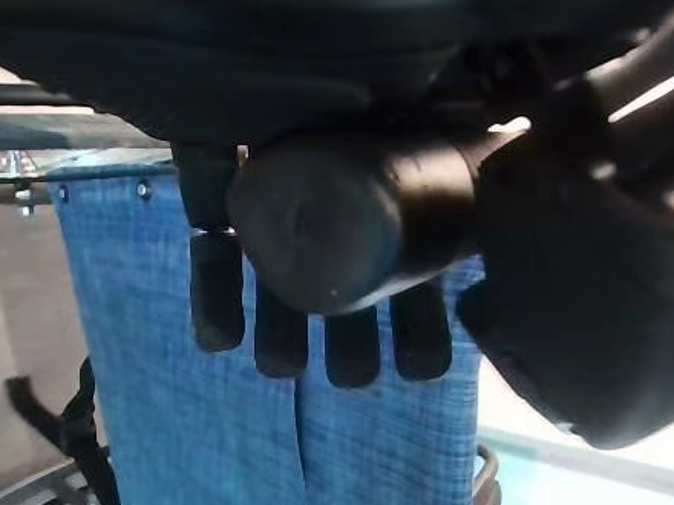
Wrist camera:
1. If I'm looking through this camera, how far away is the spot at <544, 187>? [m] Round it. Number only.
0.06
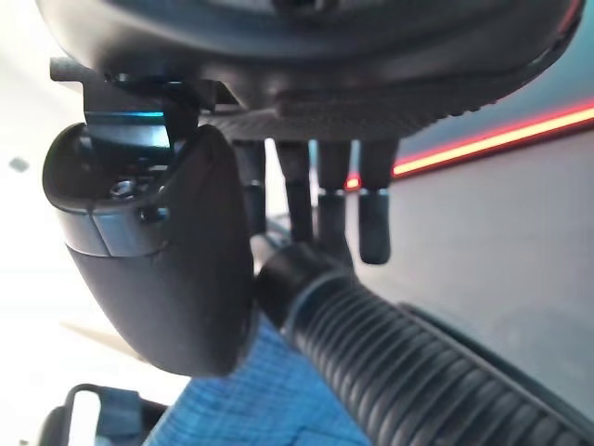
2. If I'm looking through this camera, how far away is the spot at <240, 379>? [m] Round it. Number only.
0.14
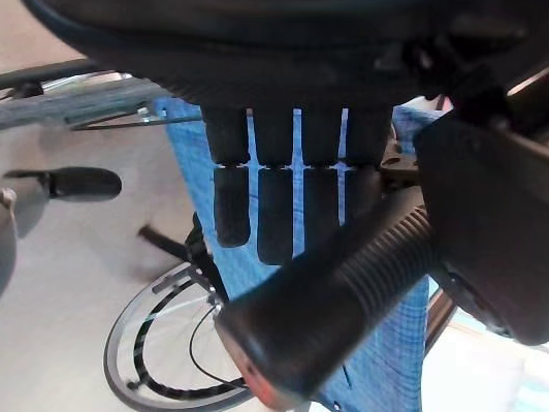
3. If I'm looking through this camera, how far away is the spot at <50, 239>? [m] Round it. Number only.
0.67
